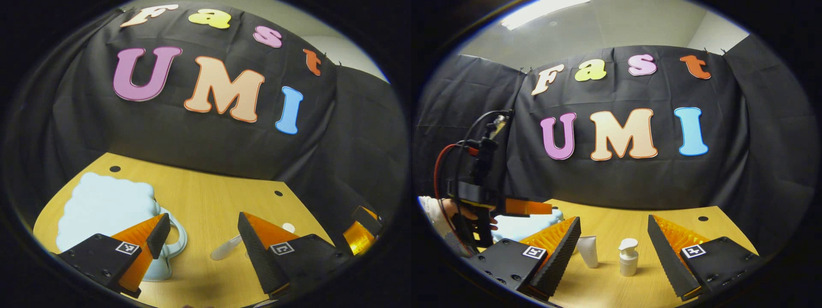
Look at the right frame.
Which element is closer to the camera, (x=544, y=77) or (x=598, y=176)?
(x=598, y=176)

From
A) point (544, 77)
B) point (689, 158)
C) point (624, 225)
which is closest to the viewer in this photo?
point (624, 225)

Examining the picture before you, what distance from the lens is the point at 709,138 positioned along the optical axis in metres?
0.627

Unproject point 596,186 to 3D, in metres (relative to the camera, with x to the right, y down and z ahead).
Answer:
(-0.117, 0.210, 0.754)

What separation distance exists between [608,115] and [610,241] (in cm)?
73.4

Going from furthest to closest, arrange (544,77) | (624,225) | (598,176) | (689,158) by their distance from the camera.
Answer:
(544,77) > (598,176) > (689,158) > (624,225)

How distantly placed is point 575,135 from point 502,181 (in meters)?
0.748

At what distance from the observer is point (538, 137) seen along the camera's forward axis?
2.729 ft

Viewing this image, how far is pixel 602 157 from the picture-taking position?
745mm

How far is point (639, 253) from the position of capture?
1.156ft

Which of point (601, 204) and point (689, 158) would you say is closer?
point (689, 158)

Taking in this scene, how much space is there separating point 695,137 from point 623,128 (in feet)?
1.349

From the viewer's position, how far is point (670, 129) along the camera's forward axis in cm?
69.3

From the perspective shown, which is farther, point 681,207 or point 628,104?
point 628,104

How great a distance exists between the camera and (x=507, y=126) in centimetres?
82.0

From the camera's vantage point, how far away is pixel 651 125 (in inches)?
28.37

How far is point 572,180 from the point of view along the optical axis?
0.779 m

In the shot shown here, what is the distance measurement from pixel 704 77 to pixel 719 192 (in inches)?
35.05

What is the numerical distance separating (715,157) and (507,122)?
1493mm

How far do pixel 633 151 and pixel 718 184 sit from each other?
0.558 m

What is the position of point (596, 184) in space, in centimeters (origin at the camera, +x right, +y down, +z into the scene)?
(-11.1, 19.8, 75.2)

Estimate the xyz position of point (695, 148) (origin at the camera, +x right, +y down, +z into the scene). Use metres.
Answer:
(0.423, -0.036, 0.645)

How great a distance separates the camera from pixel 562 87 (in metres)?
0.862
